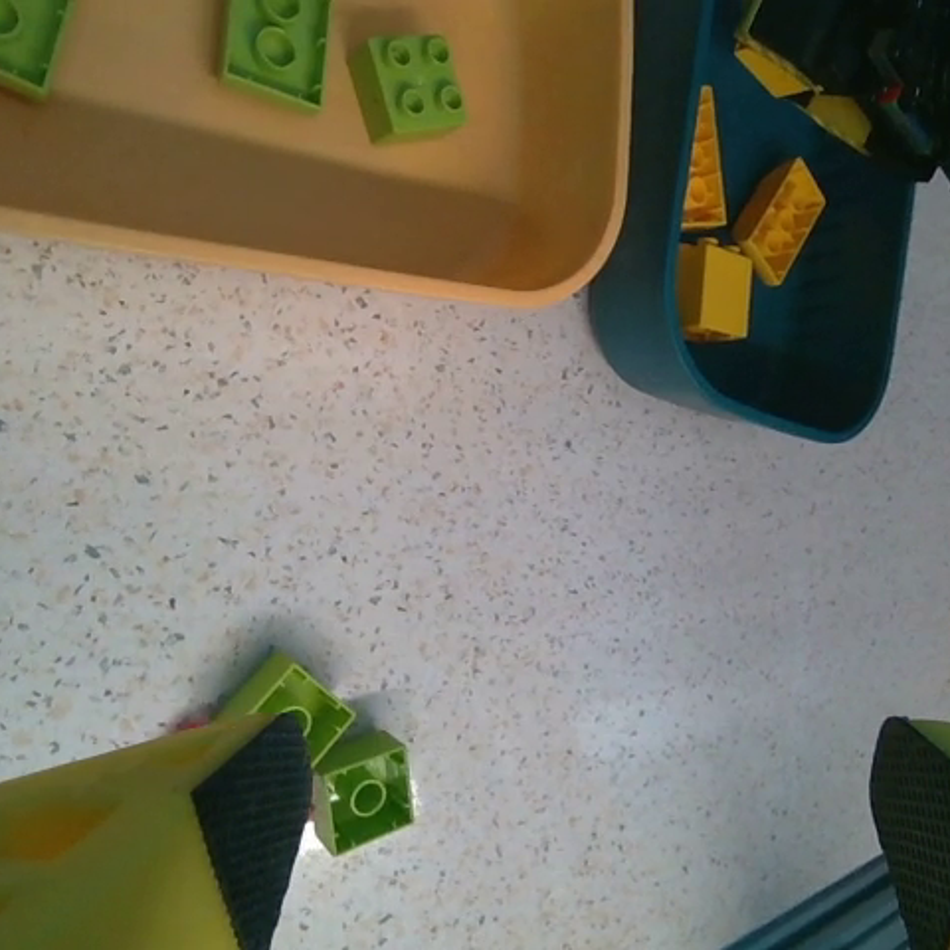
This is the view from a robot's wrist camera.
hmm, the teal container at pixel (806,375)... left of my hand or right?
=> Right, that's it.
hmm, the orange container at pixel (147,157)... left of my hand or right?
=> Left, that's it.
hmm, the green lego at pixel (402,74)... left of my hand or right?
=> Left, that's it.
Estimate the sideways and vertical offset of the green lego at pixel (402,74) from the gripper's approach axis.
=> To line the gripper up with the green lego at pixel (402,74) in its own frame, it should move 0.068 m to the left and 0.076 m up.
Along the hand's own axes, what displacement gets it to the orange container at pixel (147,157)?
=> Go 0.141 m to the left, 0.053 m up and 0.189 m forward.
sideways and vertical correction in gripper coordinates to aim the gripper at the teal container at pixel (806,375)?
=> To line the gripper up with the teal container at pixel (806,375) in its own frame, it should move 0.116 m to the right and 0.070 m down.
